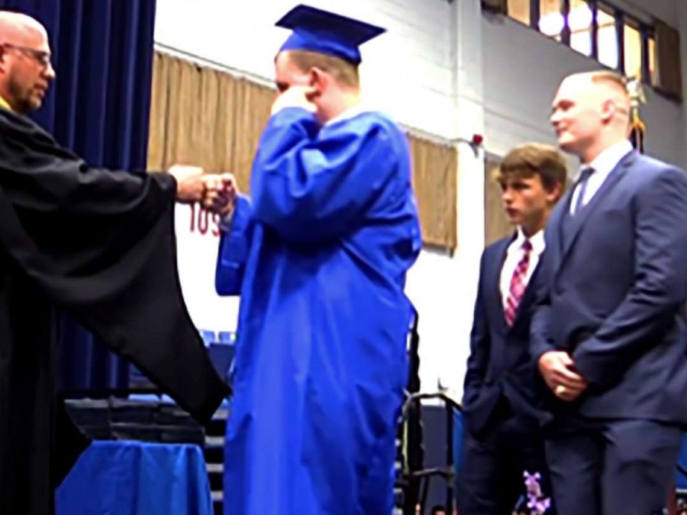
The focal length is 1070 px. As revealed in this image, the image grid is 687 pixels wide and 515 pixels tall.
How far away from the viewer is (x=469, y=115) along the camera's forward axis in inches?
479

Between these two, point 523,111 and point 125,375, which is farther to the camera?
point 523,111

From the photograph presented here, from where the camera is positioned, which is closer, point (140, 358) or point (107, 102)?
point (140, 358)

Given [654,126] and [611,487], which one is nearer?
[611,487]

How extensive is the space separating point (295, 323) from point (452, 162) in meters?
9.82

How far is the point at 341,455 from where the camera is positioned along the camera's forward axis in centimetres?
220

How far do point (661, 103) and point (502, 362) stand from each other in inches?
530

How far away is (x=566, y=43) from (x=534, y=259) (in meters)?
11.6

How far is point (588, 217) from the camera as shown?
8.57 feet

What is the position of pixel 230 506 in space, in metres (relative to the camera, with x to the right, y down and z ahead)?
(-0.24, 0.53, 2.28)

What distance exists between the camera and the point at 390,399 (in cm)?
230

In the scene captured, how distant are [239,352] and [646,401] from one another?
0.90 m

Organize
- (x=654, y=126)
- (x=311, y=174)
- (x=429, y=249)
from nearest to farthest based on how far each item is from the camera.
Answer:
(x=311, y=174) < (x=429, y=249) < (x=654, y=126)

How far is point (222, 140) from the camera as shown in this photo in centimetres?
928

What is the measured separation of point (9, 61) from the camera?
264 centimetres

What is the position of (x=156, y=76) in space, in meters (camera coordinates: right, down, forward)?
(-1.52, -1.48, 8.71)

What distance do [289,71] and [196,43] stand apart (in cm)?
708

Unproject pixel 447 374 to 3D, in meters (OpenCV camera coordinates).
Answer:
(1.10, 1.25, 11.43)

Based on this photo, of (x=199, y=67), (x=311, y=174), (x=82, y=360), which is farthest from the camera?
(x=199, y=67)

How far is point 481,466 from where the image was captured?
2933 mm

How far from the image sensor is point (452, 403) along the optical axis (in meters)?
5.06

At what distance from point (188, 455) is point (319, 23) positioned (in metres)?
1.76

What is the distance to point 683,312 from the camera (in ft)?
8.33
